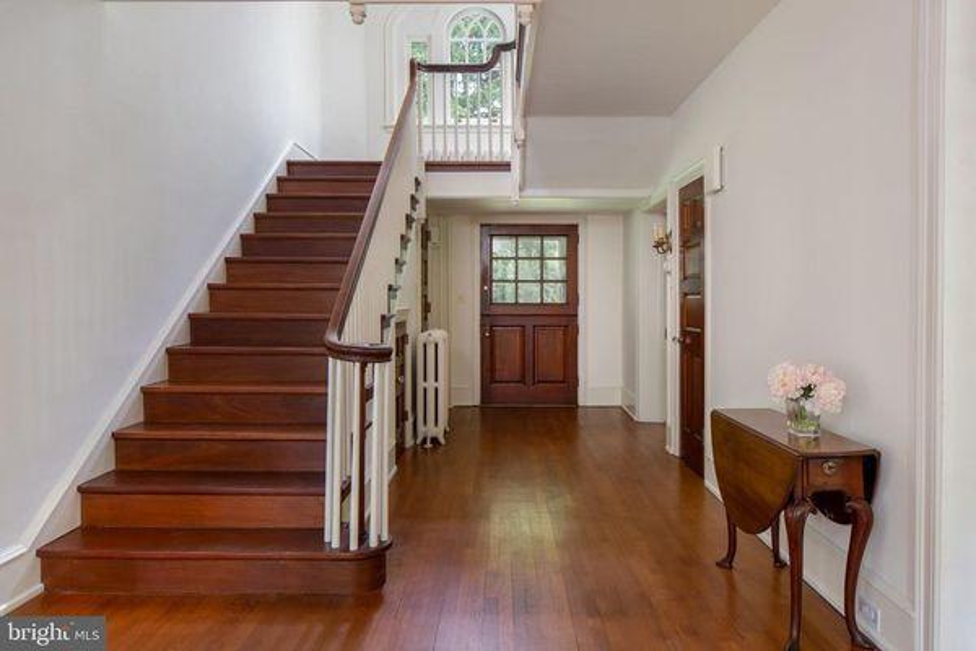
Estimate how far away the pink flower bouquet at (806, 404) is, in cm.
198.7
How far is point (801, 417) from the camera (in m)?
1.999
